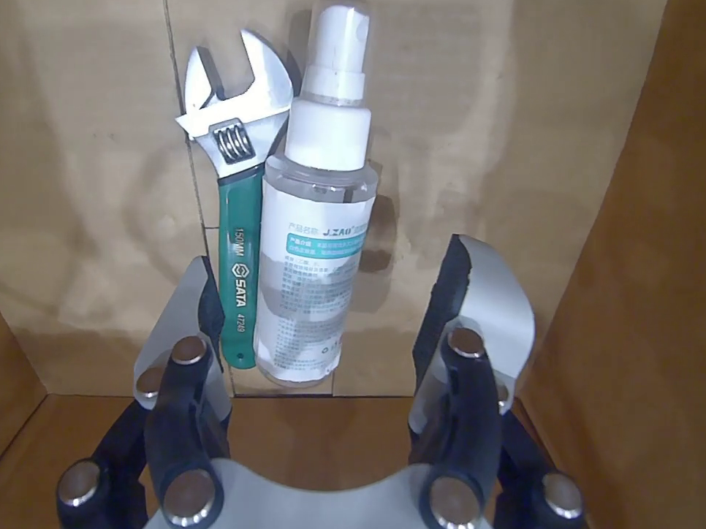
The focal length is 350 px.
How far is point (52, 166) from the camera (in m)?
0.137
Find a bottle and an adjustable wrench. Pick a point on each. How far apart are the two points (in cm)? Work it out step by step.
Bottle: pixel (318, 189), depth ~ 10.9 cm
Adjustable wrench: pixel (237, 130), depth ~ 12.3 cm
Gap in the image plane ~ 3.8 cm
Depth gap = 12.3 - 10.9 = 1.4 cm
Total distance = sqrt(gap in the image plane**2 + depth gap**2) = sqrt(3.8**2 + 1.4**2) = 4.0 cm
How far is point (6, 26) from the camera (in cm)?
11.3
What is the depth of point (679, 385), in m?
0.113
